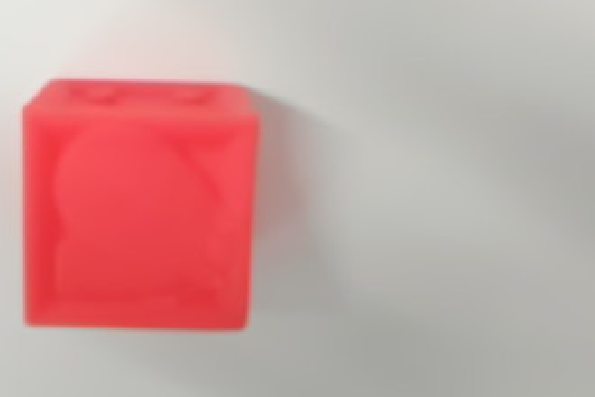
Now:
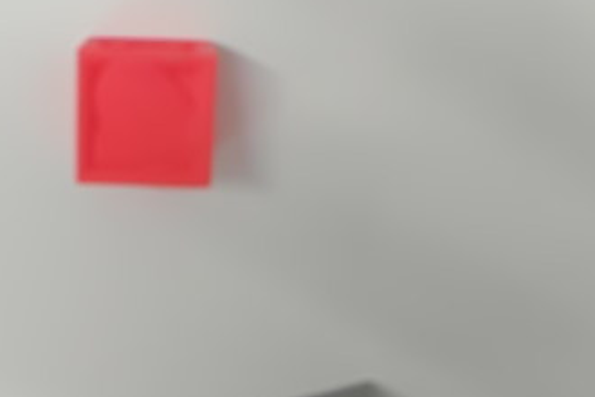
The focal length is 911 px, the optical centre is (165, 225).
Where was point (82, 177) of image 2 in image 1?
[34, 320]
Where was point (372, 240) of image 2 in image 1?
[487, 381]
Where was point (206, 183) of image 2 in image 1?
[241, 324]
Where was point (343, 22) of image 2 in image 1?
[449, 53]
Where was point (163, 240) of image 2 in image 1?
[169, 383]
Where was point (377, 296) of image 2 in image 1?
out of view
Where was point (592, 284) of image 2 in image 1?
out of view
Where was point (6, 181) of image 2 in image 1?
out of view
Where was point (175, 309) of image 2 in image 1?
out of view
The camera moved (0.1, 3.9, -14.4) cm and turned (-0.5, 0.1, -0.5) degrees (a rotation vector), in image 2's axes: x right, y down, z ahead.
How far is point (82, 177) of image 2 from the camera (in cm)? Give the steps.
In image 1: (34, 320)
Lens distortion: small
With the camera's turn undone = (34, 320) rotated by (0.5, -0.1, 0.5) degrees = (32, 311)
Disparity in y = 311 - 177 = 134 px
Pixels from centre = 311 - 225 = 86 px
Depth = (focal length * move down - pixels from centre * move ahead) / disparity = (911 * 3.9 - 86 * (-14.4)) / 134 = (3552.9 - (-1238.4)) / 134 = 4791.3 / 134 = 35.8 cm
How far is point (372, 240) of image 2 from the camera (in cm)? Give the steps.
In image 1: (487, 381)
Lens distortion: small
With the camera's turn undone = (487, 381) rotated by (0.5, -0.1, 0.5) degrees = (483, 376)
Disparity in y = 376 - 240 = 136 px
Pixels from centre = 376 - 225 = 151 px
Depth = (focal length * move down - pixels from centre * move ahead) / disparity = (911 * 3.9 - 151 * (-14.4)) / 136 = (3552.9 - (-2174.4)) / 136 = 5727.3 / 136 = 42.1 cm
